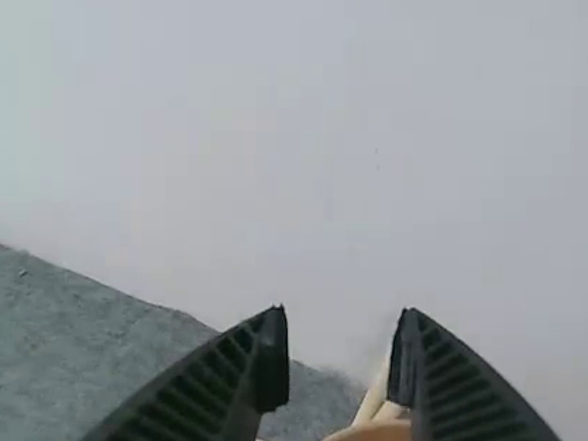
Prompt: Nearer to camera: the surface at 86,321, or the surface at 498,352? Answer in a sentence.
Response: Out of the surface at 86,321 and the surface at 498,352, closest to the camera is the surface at 498,352.

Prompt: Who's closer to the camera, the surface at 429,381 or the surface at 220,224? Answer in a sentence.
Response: Between the surface at 429,381 and the surface at 220,224, the one that comes first in depth is the surface at 429,381.

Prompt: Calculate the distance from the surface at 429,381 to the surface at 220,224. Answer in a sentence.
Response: Measured in 3D, the distance from the surface at 429,381 to the surface at 220,224 is 38.1 centimetres.

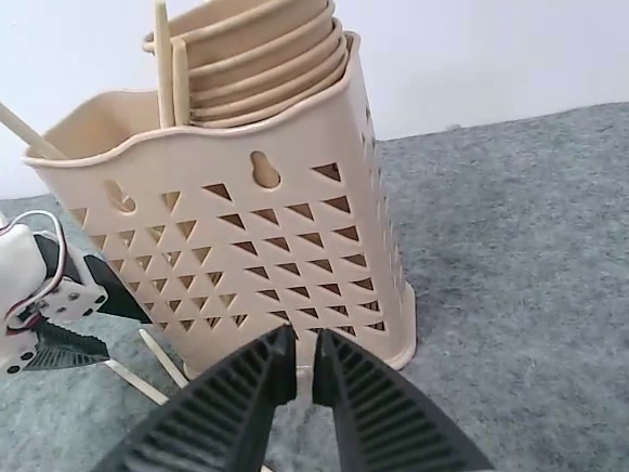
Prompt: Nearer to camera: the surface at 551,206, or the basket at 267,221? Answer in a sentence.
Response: Out of the surface at 551,206 and the basket at 267,221, closest to the camera is the basket at 267,221.

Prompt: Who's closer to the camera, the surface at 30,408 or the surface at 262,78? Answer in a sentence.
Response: Between the surface at 30,408 and the surface at 262,78, the one that comes first in depth is the surface at 262,78.

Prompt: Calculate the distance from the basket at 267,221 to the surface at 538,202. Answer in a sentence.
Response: Measured in 3D, the distance from the basket at 267,221 to the surface at 538,202 is 20.6 centimetres.

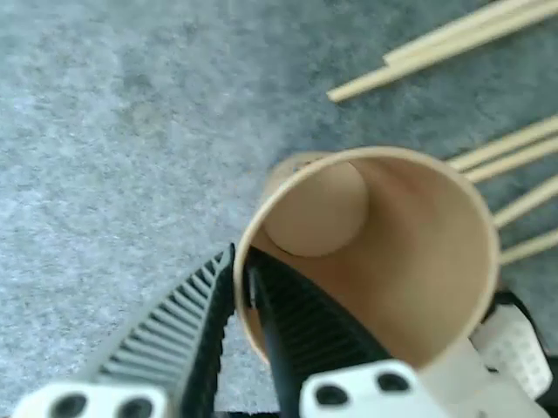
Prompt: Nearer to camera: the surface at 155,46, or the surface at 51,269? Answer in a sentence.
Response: Out of the surface at 155,46 and the surface at 51,269, closest to the camera is the surface at 155,46.

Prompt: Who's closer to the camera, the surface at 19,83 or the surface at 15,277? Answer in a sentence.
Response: Between the surface at 19,83 and the surface at 15,277, the one that comes first in depth is the surface at 19,83.

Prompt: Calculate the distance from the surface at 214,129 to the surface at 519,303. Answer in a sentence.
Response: Measured in 3D, the distance from the surface at 214,129 to the surface at 519,303 is 18.5 centimetres.

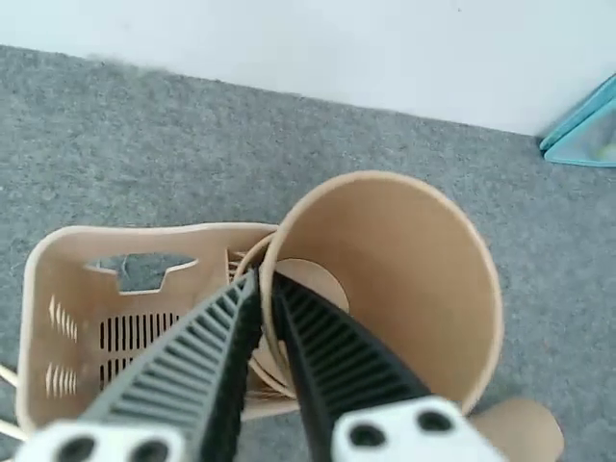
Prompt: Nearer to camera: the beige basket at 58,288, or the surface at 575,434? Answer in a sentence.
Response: Out of the beige basket at 58,288 and the surface at 575,434, closest to the camera is the beige basket at 58,288.

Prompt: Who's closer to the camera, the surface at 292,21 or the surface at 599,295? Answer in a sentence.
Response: Between the surface at 292,21 and the surface at 599,295, the one that comes first in depth is the surface at 292,21.

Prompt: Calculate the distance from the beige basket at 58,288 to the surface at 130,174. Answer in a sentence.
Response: Measured in 3D, the distance from the beige basket at 58,288 to the surface at 130,174 is 16.2 centimetres.

